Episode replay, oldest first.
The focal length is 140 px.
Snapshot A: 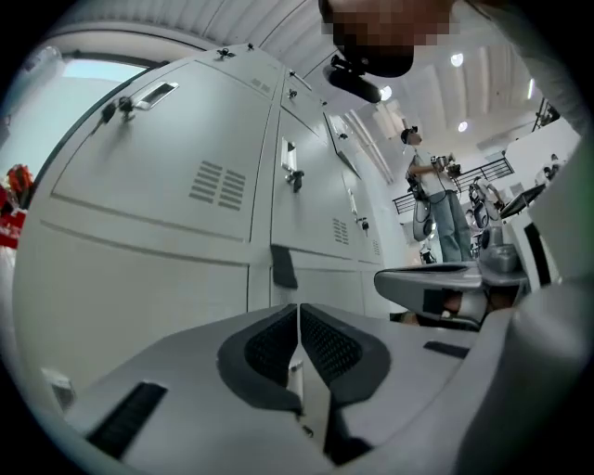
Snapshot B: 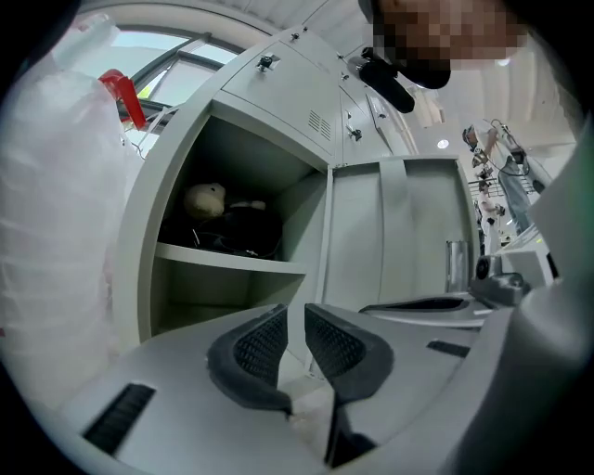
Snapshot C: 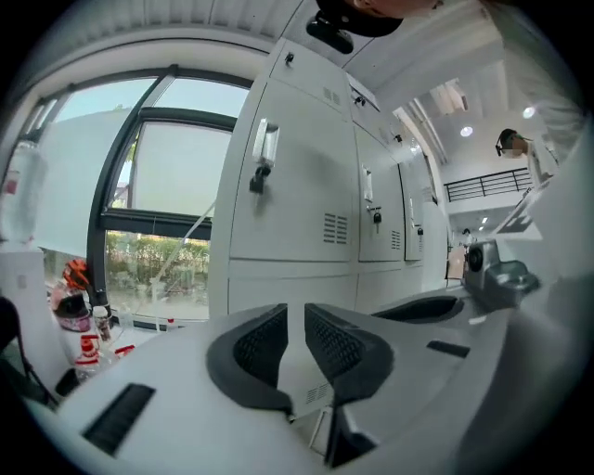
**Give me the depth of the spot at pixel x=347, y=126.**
12.6 inches.

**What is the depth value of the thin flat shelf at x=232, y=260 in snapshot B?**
7.9 inches.

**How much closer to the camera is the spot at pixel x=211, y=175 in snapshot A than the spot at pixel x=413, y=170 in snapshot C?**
15.5 inches.

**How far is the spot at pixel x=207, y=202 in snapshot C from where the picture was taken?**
29.6 inches.

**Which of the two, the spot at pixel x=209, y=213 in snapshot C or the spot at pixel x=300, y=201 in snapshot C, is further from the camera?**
The spot at pixel x=209, y=213 in snapshot C.

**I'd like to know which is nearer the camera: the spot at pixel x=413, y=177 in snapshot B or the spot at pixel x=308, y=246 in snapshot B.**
The spot at pixel x=413, y=177 in snapshot B.

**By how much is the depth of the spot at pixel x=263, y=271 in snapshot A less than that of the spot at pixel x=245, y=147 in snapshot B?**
3.2 inches.

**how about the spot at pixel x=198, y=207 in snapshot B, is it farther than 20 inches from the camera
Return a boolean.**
False

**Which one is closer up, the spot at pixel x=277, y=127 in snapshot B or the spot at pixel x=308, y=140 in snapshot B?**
The spot at pixel x=277, y=127 in snapshot B.

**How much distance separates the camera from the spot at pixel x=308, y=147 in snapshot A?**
14.0 inches.

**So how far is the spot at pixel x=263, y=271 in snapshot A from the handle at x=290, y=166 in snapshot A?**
8.4 inches.

